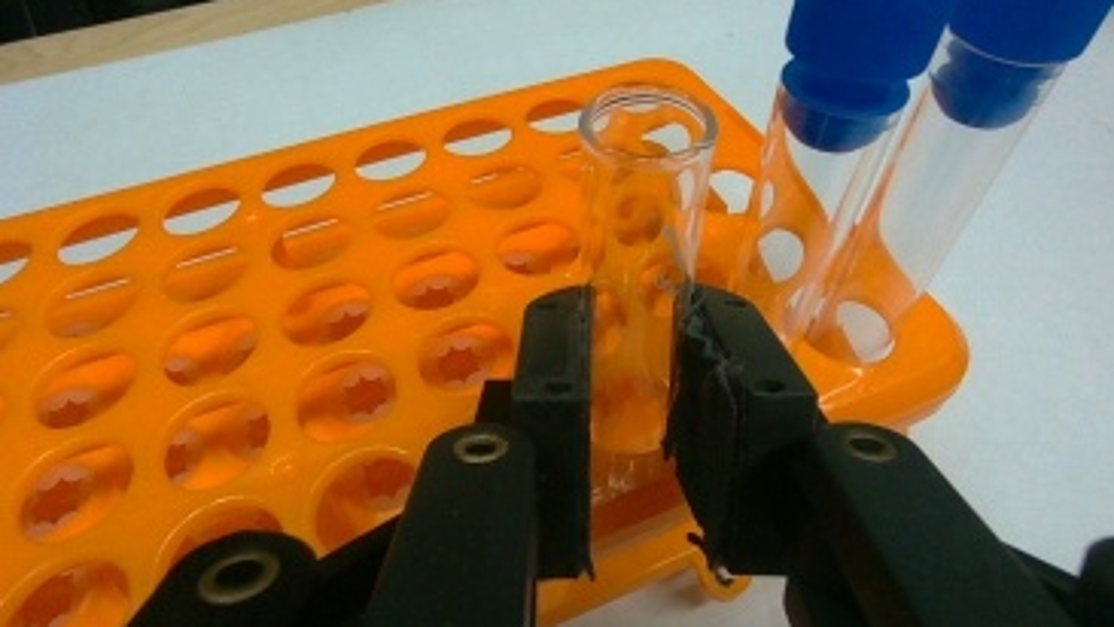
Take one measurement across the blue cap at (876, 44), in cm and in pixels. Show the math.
Physical size ≈ 1.5 cm
Endpoints: (795, 4), (923, 68)
Size in the image = sqrt((923 - 795)^2 + (68 - 4)^2) = 143 px
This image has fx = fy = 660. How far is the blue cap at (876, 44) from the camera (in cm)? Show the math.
Depth = focal length * physical size / size in the image = 660 * 1.5 / 143 = 6.9 cm
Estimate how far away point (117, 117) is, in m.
0.268
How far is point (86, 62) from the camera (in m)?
0.337
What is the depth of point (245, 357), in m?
0.128
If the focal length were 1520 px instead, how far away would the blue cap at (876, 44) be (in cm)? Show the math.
Depth = focal length * physical size / size in the image = 1520 * 1.5 / 143 = 15.9 cm
